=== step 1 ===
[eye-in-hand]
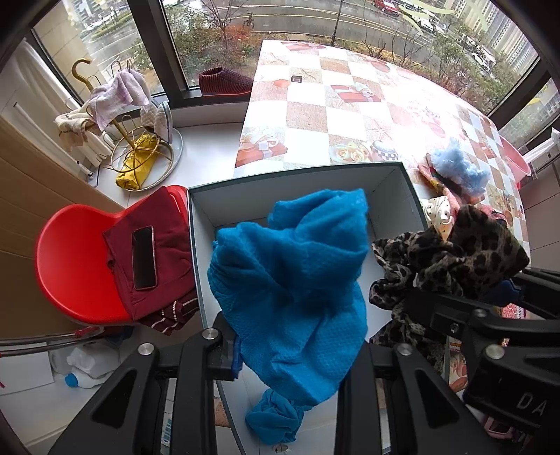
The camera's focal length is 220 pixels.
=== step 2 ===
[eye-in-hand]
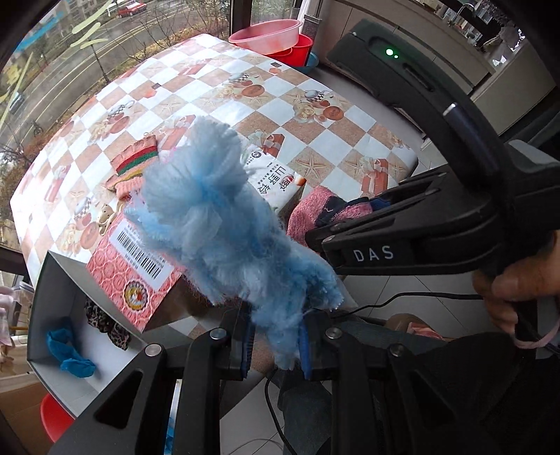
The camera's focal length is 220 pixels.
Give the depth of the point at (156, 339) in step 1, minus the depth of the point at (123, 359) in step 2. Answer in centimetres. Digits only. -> 49.0
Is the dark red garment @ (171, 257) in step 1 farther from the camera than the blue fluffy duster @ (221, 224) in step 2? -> Yes
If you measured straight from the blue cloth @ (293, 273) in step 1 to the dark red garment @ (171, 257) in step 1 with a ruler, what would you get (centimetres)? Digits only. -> 49.2
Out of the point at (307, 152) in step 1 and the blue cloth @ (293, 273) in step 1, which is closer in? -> blue cloth @ (293, 273) in step 1
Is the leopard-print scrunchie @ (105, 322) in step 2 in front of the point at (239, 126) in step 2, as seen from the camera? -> Yes
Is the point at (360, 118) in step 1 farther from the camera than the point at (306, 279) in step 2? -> Yes
